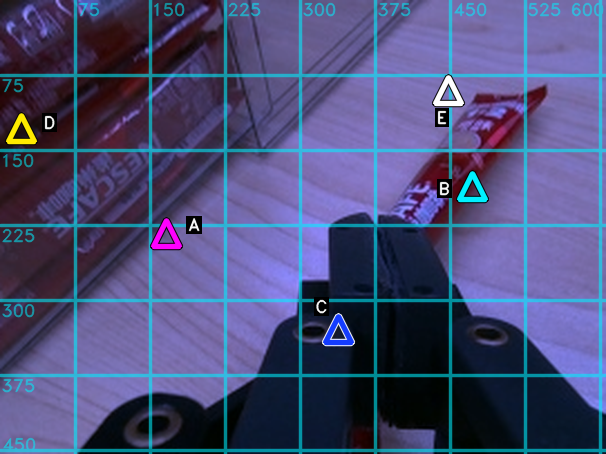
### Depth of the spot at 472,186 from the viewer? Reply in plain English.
In this image, the depth of the spot at 472,186 is roughly 14.1 cm.

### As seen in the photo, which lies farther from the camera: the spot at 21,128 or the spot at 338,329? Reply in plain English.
As for the spot at 21,128 and the spot at 338,329, the farther away is the spot at 21,128.

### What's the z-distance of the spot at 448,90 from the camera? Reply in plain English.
From where the picture was taken, the spot at 448,90 is about 18.6 cm away.

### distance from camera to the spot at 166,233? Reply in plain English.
Judging by eye, the spot at 166,233 is 16.0 cm from the camera.

